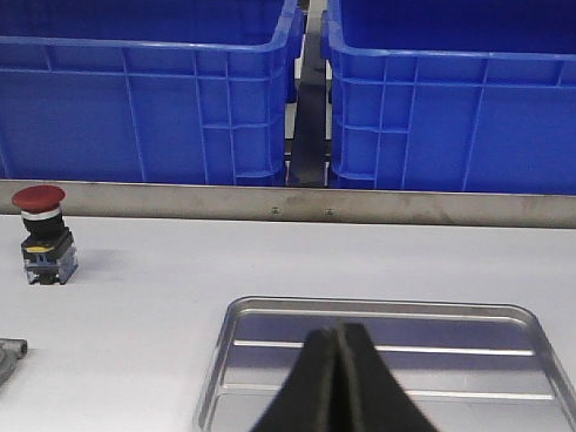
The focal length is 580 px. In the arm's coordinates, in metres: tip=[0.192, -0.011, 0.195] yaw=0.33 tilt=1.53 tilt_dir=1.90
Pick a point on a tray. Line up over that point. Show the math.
Tray: at (459, 373)
Where the gripper would land: below the image
Error right in the image ≈ 0.091 m
Error up in the image ≈ 0.227 m
Image right, in the arm's axes = (cos(yaw), sin(yaw)) = (cos(0.33), sin(0.33)) = (0.946, 0.324)
Image up, in the arm's axes = (-sin(yaw), cos(yaw)) = (-0.324, 0.946)
Move = error right × image right + error up × image up = 0.091 × (0.946, 0.324) + 0.227 × (-0.324, 0.946) = (0.013, 0.244) m
Target = tip + move = (0.192, -0.011) + (0.013, 0.244) = (0.205, 0.233) m
Length of the move = √(0.013² + 0.244²) = 0.244 m
Already lined up (within 0.02 m)? 0.244 ≥ 0.02, so no
